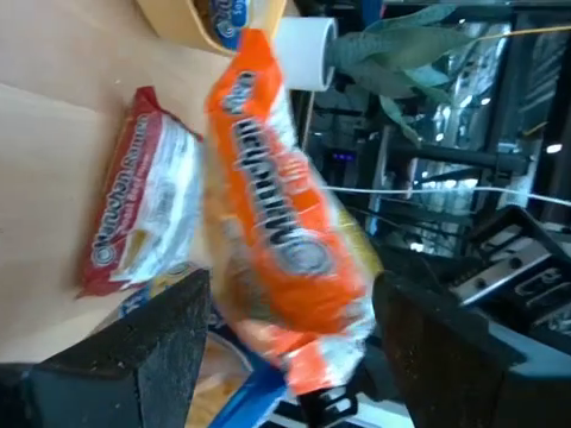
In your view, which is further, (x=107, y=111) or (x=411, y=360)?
(x=107, y=111)

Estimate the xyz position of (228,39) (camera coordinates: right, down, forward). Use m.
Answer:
(-0.040, -0.122, 0.268)

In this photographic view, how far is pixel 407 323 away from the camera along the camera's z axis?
8.8cm

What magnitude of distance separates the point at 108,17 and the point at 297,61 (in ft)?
1.051

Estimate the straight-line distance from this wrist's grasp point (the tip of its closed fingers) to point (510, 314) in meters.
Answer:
0.164

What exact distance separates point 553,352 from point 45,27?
245 millimetres

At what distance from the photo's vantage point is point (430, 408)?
80 millimetres

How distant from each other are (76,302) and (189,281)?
19.9cm

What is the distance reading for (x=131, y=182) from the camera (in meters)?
0.251

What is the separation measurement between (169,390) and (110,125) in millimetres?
228

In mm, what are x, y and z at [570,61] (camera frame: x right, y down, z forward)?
(1890, -1018, 2717)

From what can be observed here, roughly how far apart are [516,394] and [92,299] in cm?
27.3

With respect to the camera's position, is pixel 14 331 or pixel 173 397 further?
pixel 14 331

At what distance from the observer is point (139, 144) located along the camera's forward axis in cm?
25.2

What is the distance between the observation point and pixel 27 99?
0.622ft

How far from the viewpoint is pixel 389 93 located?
49.7 cm

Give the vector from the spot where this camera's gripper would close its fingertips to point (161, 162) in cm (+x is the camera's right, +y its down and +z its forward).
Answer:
(-8.8, -5.6, 15.2)

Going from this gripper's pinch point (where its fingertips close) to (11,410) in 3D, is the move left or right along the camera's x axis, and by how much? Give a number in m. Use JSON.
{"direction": "left", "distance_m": 0.027}

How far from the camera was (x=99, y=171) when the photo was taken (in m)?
0.251

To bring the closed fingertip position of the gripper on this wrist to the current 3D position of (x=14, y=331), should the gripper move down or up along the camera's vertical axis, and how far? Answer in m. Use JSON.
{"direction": "down", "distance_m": 0.047}

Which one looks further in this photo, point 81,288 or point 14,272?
point 81,288

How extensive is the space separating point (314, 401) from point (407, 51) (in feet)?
1.318

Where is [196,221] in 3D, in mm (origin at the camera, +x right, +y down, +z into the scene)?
(-78, 7, 331)

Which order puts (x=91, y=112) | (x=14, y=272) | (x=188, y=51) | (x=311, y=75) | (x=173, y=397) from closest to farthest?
(x=173, y=397)
(x=14, y=272)
(x=91, y=112)
(x=188, y=51)
(x=311, y=75)

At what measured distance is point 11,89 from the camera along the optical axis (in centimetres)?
18.0

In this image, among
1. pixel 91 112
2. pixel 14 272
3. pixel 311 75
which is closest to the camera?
pixel 14 272

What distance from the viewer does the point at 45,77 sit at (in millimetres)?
198
